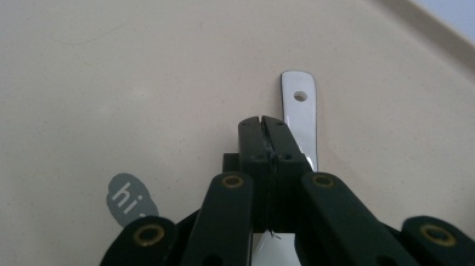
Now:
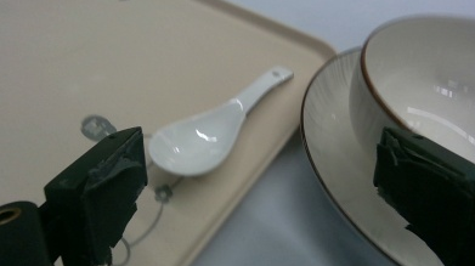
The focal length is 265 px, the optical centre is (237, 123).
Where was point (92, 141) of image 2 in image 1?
[120, 225]
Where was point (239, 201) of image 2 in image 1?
out of view
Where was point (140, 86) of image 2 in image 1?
[201, 126]
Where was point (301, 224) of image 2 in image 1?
out of view
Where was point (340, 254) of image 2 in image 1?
out of view
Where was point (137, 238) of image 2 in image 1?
out of view
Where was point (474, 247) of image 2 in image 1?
on the gripper
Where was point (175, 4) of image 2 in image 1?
out of view
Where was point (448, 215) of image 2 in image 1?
on the gripper
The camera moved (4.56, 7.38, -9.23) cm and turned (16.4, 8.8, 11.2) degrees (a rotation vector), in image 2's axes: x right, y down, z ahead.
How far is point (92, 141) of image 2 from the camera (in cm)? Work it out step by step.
Match in image 1: (120, 225)
Lens distortion: small
With the camera's turn undone = (120, 225) rotated by (-16.4, -8.8, -11.2) degrees = (75, 375)
Shift in y = 375 - 141 = 234 px
Pixels from centre = 375 - 123 = 252 px
Depth = (focal length * move down - pixels from centre * move ahead) / shift = (265 * 7.38 - 252 * (-9.23)) / 234 = (1955.7 - (-2325.96)) / 234 = 4281.66 / 234 = 18.3 cm
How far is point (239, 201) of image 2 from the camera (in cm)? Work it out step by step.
Match in image 1: out of view, so can't triangulate
Estimated depth: about 15.6 cm
